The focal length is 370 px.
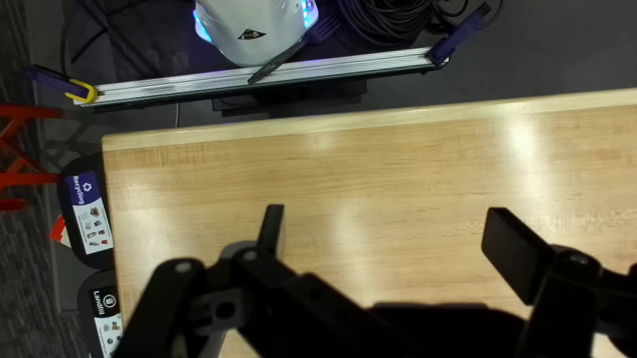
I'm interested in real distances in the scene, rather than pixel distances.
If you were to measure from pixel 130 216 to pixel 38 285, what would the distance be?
170.7 centimetres

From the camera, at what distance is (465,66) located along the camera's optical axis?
1489 millimetres

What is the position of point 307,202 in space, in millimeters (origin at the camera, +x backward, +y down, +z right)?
(-484, 31, -15)

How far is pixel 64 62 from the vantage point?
62.20 inches

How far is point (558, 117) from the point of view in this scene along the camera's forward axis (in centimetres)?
46.8

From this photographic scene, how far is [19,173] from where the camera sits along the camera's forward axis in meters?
1.419

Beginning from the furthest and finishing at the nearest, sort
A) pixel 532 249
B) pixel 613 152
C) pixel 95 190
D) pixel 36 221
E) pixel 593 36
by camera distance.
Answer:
1. pixel 36 221
2. pixel 593 36
3. pixel 95 190
4. pixel 613 152
5. pixel 532 249

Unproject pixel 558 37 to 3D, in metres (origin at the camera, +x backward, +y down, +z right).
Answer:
(-1.473, -0.574, 0.966)

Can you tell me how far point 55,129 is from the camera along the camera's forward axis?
5.498ft

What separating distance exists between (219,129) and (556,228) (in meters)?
0.458

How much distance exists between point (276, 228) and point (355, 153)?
358 millimetres

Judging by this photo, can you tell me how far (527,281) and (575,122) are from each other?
43.7 centimetres

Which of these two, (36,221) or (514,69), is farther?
(36,221)

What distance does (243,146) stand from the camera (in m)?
0.489

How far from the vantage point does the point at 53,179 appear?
4.937 ft

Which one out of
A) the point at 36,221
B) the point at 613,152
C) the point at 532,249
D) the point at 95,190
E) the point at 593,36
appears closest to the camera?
the point at 532,249

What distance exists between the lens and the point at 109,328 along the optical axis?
1.073 m

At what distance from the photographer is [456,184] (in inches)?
18.66

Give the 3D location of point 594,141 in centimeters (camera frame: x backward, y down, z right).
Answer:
(-46.7, -4.8, 35.2)

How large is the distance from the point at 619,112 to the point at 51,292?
7.169 feet

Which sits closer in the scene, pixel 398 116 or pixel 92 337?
pixel 398 116

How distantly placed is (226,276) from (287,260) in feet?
1.256

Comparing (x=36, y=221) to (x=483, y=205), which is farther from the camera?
(x=36, y=221)
